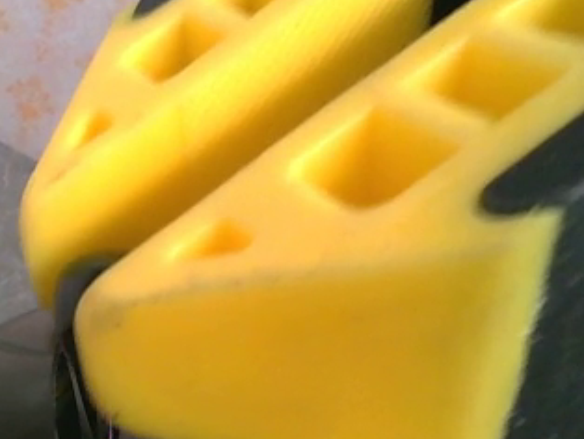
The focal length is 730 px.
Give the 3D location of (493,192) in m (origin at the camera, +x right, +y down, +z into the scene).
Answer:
(0.014, -0.002, 0.056)

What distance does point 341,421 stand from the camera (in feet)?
0.204

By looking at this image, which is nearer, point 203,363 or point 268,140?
point 203,363

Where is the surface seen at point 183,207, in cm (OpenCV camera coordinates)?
(-1.3, -0.1, 8.4)

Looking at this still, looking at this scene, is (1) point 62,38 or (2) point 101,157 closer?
(2) point 101,157

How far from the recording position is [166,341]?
0.196ft

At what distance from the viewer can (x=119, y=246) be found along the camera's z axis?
81mm

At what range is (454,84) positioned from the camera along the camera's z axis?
0.236ft

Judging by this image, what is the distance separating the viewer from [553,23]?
7.5 cm

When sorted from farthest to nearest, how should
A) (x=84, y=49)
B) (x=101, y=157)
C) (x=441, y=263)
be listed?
(x=84, y=49) → (x=101, y=157) → (x=441, y=263)

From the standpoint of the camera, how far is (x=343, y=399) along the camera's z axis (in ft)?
0.200

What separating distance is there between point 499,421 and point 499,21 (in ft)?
0.116

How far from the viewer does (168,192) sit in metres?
0.082

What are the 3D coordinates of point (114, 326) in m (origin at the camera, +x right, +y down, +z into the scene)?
(-0.015, 0.009, 0.060)

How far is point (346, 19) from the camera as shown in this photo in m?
0.088

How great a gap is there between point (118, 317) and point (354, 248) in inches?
0.79

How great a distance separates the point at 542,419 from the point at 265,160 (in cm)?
3.4

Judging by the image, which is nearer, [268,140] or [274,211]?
[274,211]

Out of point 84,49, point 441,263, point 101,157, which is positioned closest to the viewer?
point 441,263

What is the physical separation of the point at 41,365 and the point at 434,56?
0.047m

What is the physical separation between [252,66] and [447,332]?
4.0 centimetres

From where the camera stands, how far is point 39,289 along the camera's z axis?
78 mm

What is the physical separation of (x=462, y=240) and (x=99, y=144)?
0.134 feet
